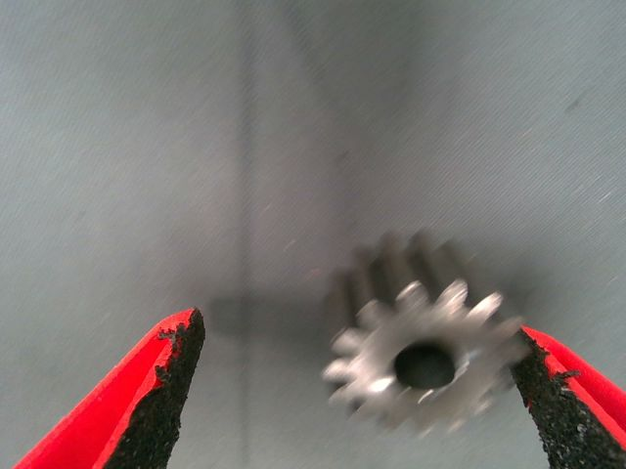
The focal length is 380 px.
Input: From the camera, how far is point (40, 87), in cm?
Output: about 8.1 centimeters
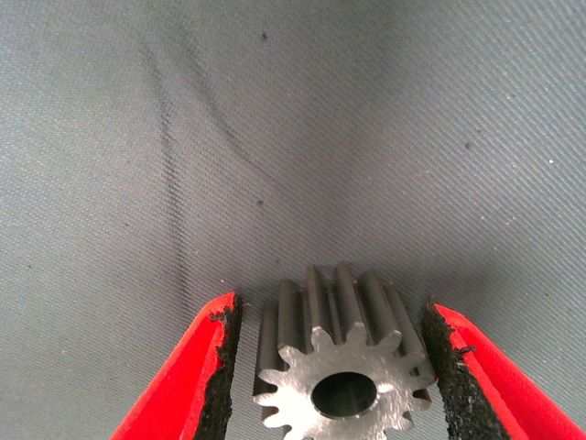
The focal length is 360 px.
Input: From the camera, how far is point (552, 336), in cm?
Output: about 11.5 centimeters
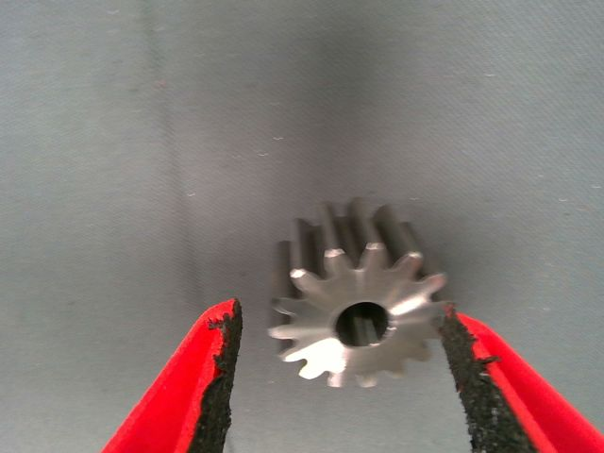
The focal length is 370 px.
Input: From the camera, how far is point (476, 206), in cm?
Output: about 12.7 centimeters
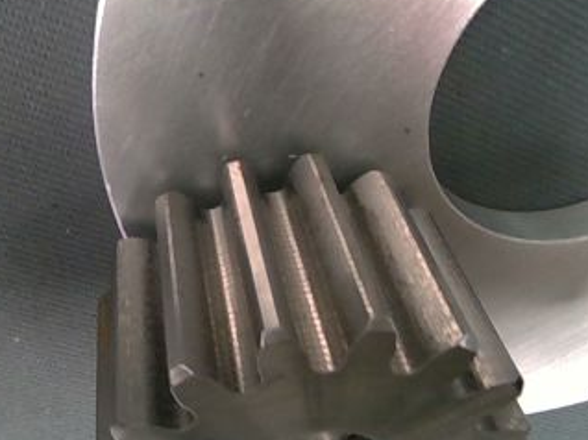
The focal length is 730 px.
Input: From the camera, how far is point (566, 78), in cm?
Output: about 11.0 centimeters
